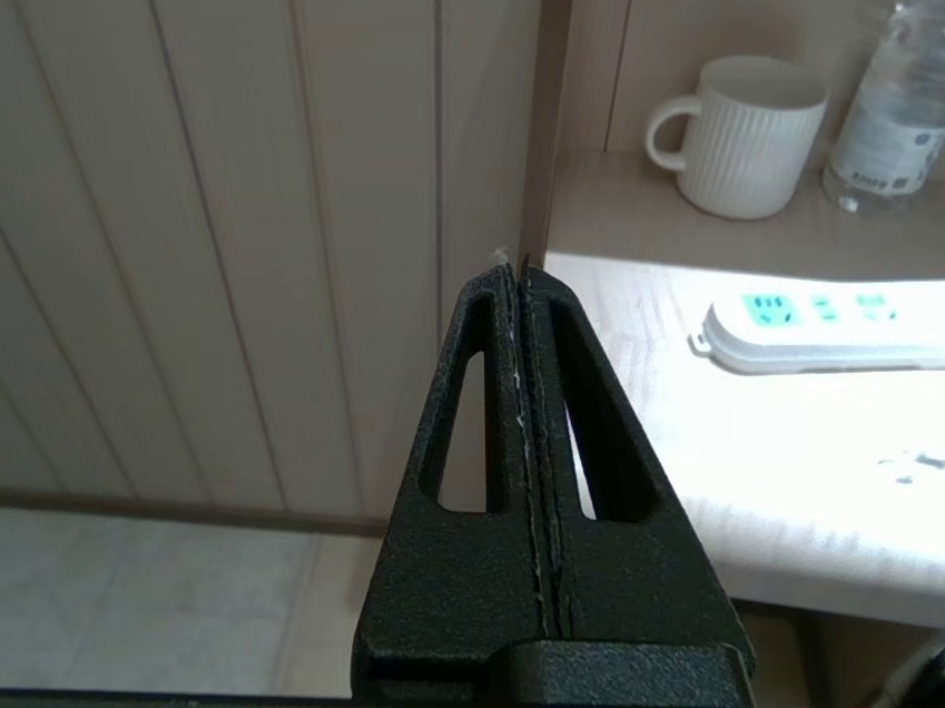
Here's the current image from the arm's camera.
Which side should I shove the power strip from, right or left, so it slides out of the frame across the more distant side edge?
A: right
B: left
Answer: A: right
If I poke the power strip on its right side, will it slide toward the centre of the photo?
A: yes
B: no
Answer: A: yes
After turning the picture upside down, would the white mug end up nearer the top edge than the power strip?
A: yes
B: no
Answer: B: no
